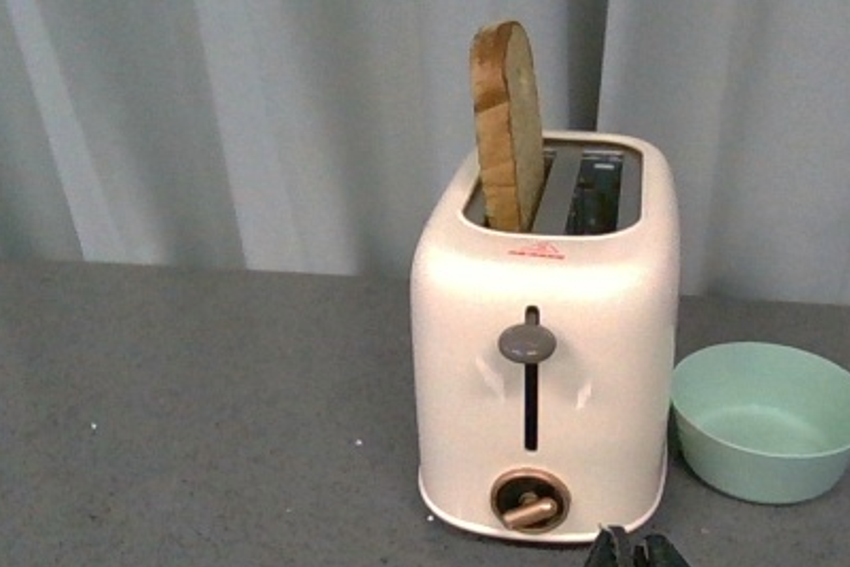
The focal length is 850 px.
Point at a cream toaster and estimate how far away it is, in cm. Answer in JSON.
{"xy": [542, 328], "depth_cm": 35.3}
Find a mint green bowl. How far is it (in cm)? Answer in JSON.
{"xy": [774, 419], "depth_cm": 55.4}
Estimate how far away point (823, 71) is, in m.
0.612
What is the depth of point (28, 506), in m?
0.474
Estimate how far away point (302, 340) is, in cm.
64.4
